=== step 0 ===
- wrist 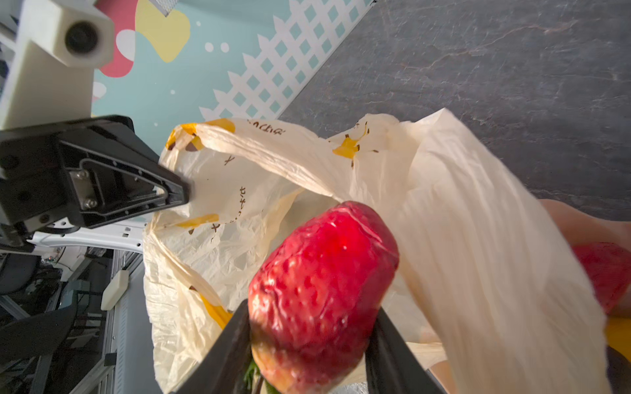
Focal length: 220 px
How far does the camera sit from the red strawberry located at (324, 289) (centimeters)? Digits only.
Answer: 7.4
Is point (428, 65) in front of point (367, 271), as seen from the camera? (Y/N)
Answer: N.
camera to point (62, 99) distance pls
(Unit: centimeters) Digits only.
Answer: 15.3
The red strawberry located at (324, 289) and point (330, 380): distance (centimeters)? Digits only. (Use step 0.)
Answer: 2.9
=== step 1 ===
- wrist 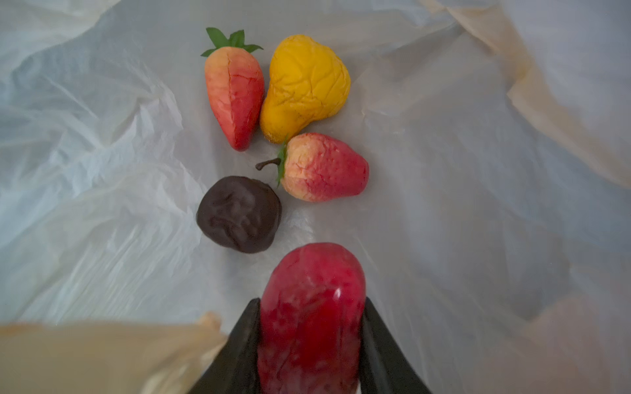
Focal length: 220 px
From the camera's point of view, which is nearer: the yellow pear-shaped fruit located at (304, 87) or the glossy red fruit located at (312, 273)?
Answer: glossy red fruit
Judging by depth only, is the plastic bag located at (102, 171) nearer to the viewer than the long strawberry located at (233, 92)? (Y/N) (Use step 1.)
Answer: N.
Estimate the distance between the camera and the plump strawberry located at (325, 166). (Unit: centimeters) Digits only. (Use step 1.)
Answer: 16.2
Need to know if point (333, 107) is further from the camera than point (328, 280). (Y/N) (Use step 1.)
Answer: Y.
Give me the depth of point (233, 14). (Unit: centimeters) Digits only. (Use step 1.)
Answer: 22.9
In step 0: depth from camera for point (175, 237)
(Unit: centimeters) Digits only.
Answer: 18.5
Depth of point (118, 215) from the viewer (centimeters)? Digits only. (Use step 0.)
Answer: 16.4
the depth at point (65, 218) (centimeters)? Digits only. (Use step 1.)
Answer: 20.7
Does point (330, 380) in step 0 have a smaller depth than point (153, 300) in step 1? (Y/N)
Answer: Y.
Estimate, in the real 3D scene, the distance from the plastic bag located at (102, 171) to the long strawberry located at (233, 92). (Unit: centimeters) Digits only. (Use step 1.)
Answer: 15.7
